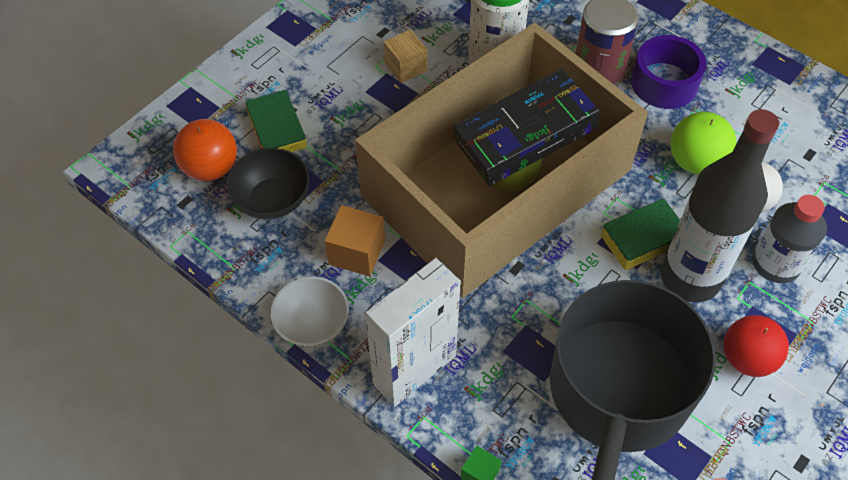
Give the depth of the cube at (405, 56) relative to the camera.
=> The cube at (405, 56) sits about 4.4 feet away.
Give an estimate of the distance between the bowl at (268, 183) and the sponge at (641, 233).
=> I get 1.6 feet.
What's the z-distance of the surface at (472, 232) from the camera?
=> Maybe 3.6 feet.
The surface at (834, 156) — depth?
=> Close to 4.2 feet.
